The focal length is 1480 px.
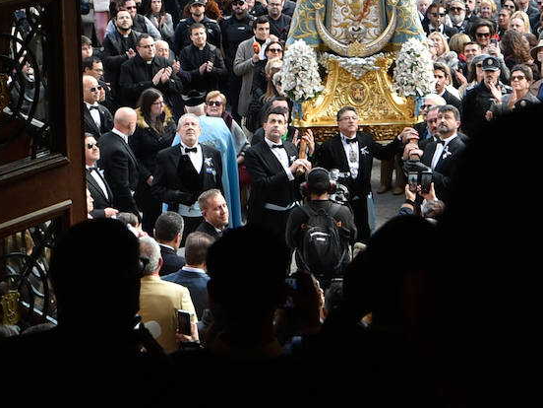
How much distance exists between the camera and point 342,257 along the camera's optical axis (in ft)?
29.5

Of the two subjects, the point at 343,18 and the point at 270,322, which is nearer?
the point at 270,322

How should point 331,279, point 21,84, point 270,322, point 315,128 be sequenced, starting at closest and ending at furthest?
point 270,322 → point 21,84 → point 331,279 → point 315,128

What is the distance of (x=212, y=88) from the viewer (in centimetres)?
1419

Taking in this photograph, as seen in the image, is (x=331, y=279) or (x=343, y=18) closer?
(x=331, y=279)

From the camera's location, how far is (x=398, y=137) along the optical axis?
12.2 meters

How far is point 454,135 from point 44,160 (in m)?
5.19

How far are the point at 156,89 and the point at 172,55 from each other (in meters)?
1.30

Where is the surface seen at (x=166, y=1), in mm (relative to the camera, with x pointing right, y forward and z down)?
(-1185, 16896, -2290)

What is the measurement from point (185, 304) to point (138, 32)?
7.46 metres

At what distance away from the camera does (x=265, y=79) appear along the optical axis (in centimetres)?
1403

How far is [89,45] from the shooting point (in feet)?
47.1

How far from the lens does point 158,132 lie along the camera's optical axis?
11232mm

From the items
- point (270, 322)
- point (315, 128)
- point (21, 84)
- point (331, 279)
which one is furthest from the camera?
point (315, 128)

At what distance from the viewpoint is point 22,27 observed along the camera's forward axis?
5.70m

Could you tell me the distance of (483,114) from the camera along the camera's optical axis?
475 inches

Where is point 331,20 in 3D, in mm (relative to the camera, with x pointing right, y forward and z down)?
(495, 12324, -1522)

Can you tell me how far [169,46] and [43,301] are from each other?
9.22m

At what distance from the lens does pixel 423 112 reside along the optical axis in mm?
12178

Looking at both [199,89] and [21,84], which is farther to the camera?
[199,89]

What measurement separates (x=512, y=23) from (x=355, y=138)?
3.62 metres

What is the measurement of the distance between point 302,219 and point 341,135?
6.83 feet

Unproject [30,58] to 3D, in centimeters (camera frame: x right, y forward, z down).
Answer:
(-92, 571, -55)
